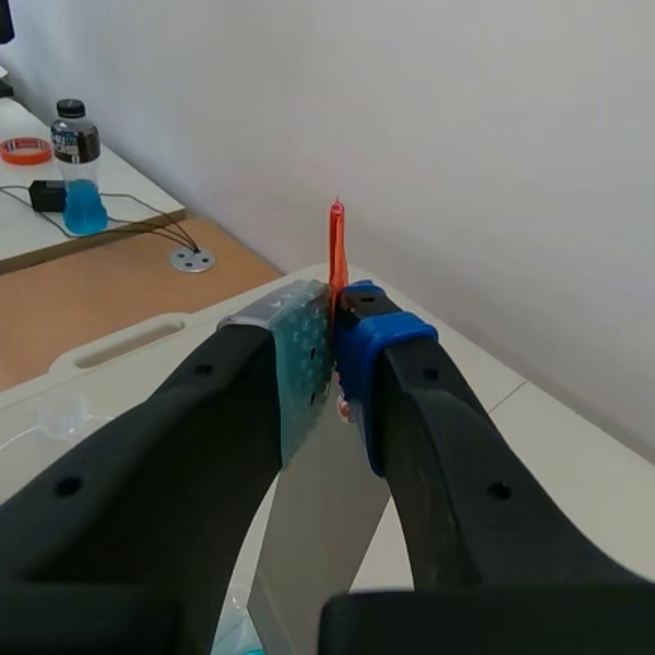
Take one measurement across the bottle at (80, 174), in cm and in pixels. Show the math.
Real size ≈ 22.8 cm
Opposite edges: (70, 100), (89, 234)
Size in pixels = √((89 − 70)² + (234 − 100)²) = 135 px
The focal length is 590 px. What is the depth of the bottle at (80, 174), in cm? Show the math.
Depth = focal length × real size ÷ size in pixels = 590 × 22.8 ÷ 135 = 99.6 cm
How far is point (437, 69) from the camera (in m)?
0.698
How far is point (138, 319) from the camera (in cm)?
89.3
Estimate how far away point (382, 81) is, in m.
0.758
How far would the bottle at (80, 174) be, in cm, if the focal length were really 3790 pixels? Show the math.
Depth = focal length × real size ÷ size in pixels = 3790 × 22.8 ÷ 135 = 640.1 cm
